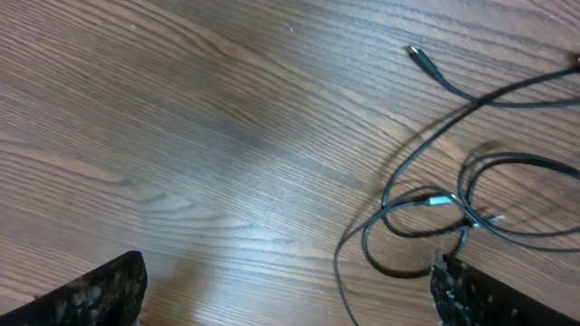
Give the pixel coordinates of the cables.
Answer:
[453,204]

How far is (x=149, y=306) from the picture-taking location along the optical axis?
0.356m

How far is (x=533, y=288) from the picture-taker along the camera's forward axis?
1.141 feet

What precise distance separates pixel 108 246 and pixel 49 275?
0.088 m

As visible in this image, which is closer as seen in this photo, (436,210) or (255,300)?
(436,210)

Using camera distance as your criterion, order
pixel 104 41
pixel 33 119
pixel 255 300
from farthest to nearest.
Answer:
pixel 255 300, pixel 33 119, pixel 104 41

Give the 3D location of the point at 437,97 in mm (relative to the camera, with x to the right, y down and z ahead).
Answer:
(130, -59, 261)

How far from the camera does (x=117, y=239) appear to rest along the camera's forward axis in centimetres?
31.7

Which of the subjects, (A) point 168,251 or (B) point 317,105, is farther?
(A) point 168,251

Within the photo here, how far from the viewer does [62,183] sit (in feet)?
0.954

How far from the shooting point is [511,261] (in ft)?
1.088

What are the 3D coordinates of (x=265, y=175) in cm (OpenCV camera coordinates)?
(-2.5, 1.1, 28.9)

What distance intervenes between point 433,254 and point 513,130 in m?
0.152

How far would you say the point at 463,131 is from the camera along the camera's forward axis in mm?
273

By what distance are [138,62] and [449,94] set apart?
272 mm

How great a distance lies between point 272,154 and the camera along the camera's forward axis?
0.921 ft

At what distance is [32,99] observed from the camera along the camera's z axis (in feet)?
0.850

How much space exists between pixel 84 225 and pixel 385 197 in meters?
0.317
